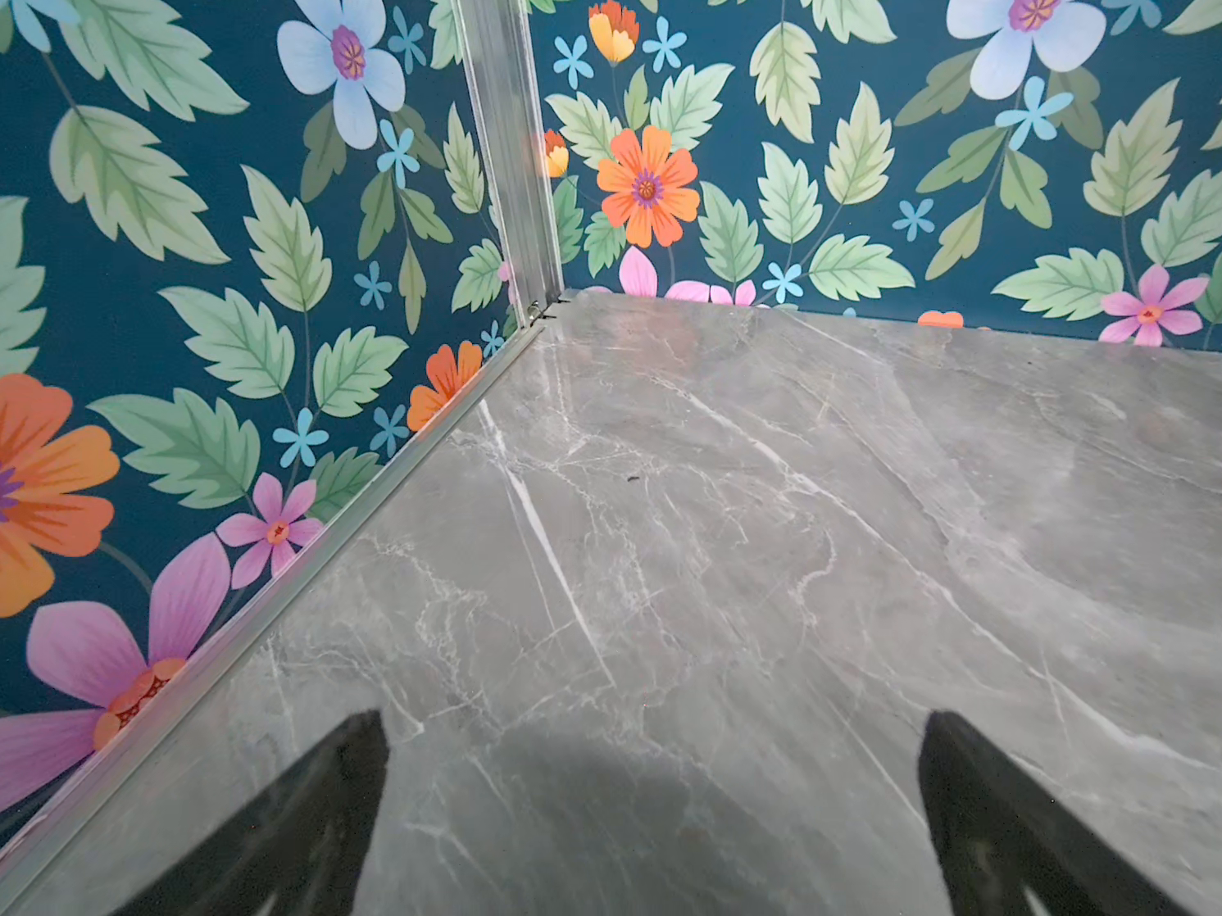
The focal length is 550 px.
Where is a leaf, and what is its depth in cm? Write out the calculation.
Position in the image: (106, 165)
Opposite edges: (104, 233), (171, 159)
Size in pixels = sqrt((171 - 104)^2 + (233 - 159)^2) = 100 px
Real size ≈ 4.2 cm
Distance = focal length * real size / size in pixels = 550 * 4.2 / 100 = 23.1 cm
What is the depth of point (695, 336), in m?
0.407
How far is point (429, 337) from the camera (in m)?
0.412
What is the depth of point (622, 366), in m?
0.379
